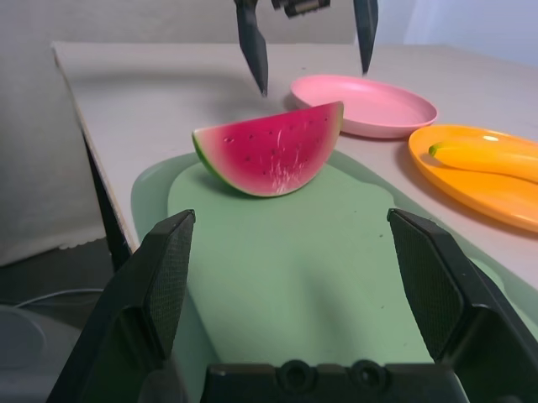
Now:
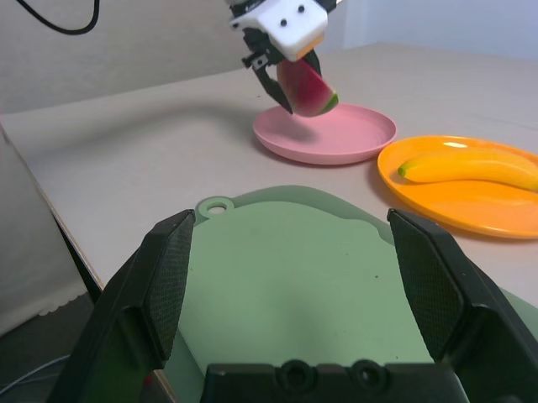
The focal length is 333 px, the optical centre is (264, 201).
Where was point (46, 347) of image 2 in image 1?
[59, 278]
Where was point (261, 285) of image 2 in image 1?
[264, 221]
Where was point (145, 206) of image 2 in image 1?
[170, 136]
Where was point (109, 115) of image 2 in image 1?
[156, 59]
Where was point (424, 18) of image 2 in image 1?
[496, 23]
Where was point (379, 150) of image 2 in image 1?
[413, 129]
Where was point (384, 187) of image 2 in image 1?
[411, 166]
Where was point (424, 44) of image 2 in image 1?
[489, 52]
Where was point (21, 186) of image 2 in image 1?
[64, 122]
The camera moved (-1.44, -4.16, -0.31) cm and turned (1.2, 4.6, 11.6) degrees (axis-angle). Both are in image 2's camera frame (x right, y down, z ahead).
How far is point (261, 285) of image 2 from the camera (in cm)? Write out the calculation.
Same point in image 1: (264, 221)
Lens distortion: small
Without the rotation = (264, 221) rotated by (-1.2, -4.6, -11.6) degrees = (242, 230)
Shift in y = 230 - 285 = -55 px
Pixels from centre = 230 - 201 = 29 px
Depth = (focal length × move down - pixels from centre × move ahead) / shift = (333 × (-4.16) - 29 × (-0.31)) / (-55) = (-1385.28 - (-8.99)) / (-55) = -1376.29 / (-55) = 25.0 cm
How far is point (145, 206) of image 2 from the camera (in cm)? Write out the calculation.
Same point in image 1: (170, 136)
Lens distortion: small
Without the rotation = (170, 136) rotated by (-1.2, -4.6, -11.6) degrees = (130, 165)
Shift in y = 165 - 206 = -41 px
Pixels from centre = 165 - 201 = -36 px
Depth = (focal length × move down - pixels from centre × move ahead) / shift = (333 × (-4.16) - (-36) × (-0.31)) / (-41) = (-1385.28 - 11.16) / (-41) = -1396.44 / (-41) = 34.1 cm
